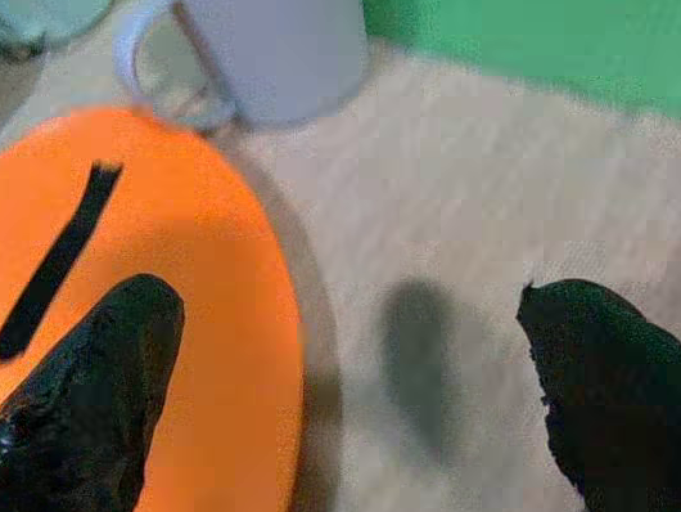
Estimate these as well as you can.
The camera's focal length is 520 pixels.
**Question:** Need the closer of the point at (485, 209) and the point at (580, 459) to the camera.
**Answer:** the point at (580, 459)

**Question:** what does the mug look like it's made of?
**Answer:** Probably glazed ceramic, though smooth plastic is possible.

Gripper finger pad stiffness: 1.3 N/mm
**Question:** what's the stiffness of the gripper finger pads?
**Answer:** The finger pad stiffness is 1.3 N/mm.

**Question:** Which one is more in the foreground, the point at (613, 425) or the point at (384, 322)?
**Answer:** the point at (613, 425)

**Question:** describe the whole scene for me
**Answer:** Two dark gripper fingers come in from the lower corners over a pale beige surface. A bright orange rounded object with a black strip on it fills the left side, and a pale lavender mug with a handle sits at the top. There's a flat green area at the top right and part of a pale greenish item in the top left corner.

**Question:** I'm trying to tell which is farther from the camera, the point at (590, 266) or the point at (413, 193).
**Answer:** the point at (413, 193)

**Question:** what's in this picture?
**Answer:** A close-up from a gripper camera showing two black fingers over a pale surface, with a round orange object, a pale mug and something green around them.

